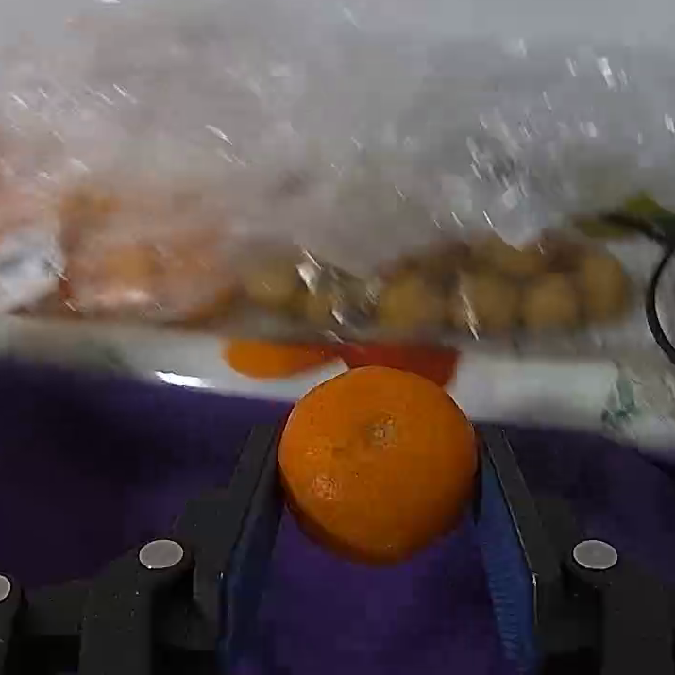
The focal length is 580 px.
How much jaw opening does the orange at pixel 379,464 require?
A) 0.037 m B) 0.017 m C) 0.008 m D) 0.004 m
A)
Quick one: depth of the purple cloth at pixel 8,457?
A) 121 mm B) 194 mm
B)
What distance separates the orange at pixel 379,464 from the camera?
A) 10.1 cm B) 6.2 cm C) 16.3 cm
A)
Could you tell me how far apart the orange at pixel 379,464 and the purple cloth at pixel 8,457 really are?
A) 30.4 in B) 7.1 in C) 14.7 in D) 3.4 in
B)
